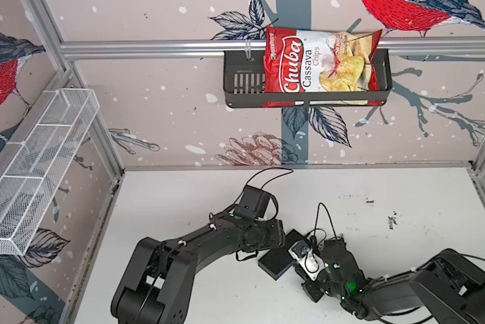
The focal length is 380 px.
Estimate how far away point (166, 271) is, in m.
0.58
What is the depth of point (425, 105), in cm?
114.1
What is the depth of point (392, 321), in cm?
90.9
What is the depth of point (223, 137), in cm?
122.7
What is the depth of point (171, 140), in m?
1.22
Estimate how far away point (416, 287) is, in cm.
56.1
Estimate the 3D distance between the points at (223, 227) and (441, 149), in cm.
86.4
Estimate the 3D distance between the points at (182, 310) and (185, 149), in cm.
78.5
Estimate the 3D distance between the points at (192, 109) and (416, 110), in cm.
67.8
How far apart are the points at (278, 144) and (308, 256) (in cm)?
50.3
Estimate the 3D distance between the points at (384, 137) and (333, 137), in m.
0.16
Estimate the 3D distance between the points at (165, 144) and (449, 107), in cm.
88.8
